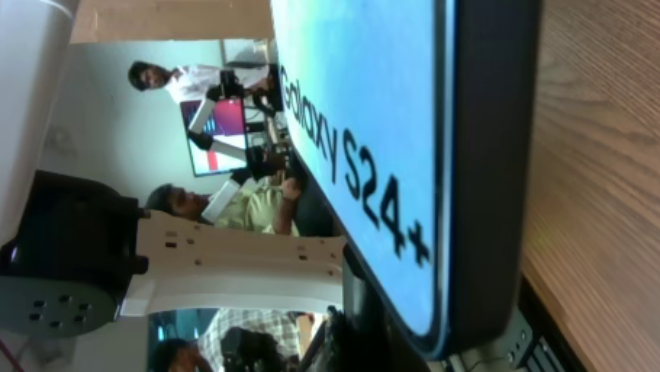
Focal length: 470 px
<question>Which object, the spot at pixel column 25, row 365 or the spot at pixel column 3, row 225, has more distance to the camera? Format: JSON</question>
<answer>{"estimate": "spot at pixel column 25, row 365"}</answer>
<question>Could you check which is nearer to the camera, the spot at pixel column 258, row 5 or the spot at pixel column 154, row 148? Format: JSON</question>
<answer>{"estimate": "spot at pixel column 258, row 5"}</answer>
<question>Camera distance of the spot at pixel column 594, row 172 in centimetres? Round it. Format: JSON</question>
<answer>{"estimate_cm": 34}</answer>
<question>Which is at a greater distance from the camera, the spot at pixel column 641, row 284 or the spot at pixel column 3, row 90? Format: JSON</question>
<answer>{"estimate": "spot at pixel column 641, row 284"}</answer>
